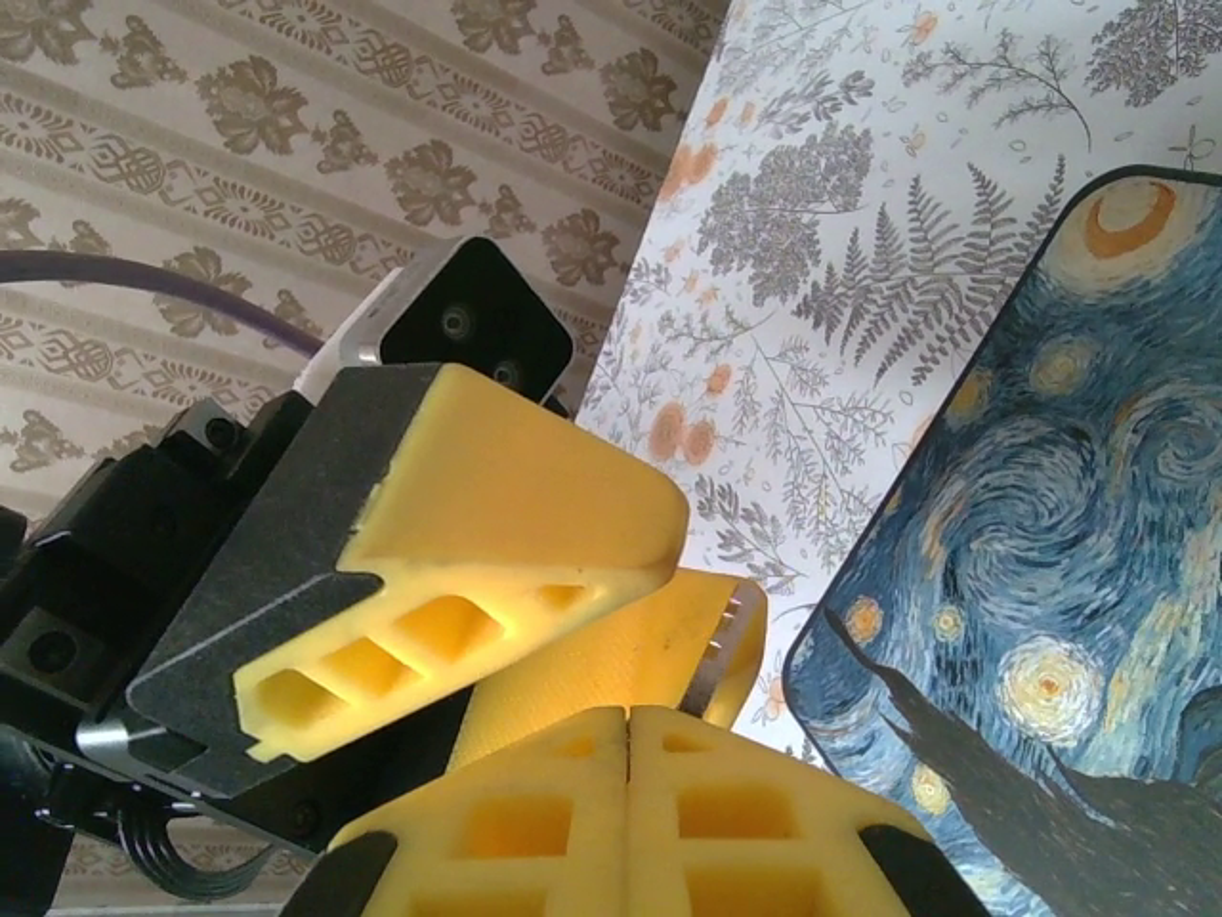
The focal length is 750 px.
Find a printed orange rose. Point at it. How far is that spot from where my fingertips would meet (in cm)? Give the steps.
Where the fingertips would meet: pixel (626, 742), depth ~ 9.3 cm
Printed orange rose: pixel (669, 425), depth ~ 48.4 cm
Ahead = object depth - fingertip depth = 48.4 - 9.3 = 39.1 cm
Right of the fingertips ~ 3.3 cm
Down from the fingertips ~ -5.7 cm
Total distance = sqrt(ahead**2 + right**2 + down**2) = sqrt(39.1**2 + 3.3**2 + (-5.7)**2) = 39.7 cm
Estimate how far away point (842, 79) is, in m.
0.416
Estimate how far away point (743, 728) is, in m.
0.353
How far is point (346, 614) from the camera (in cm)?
8.5
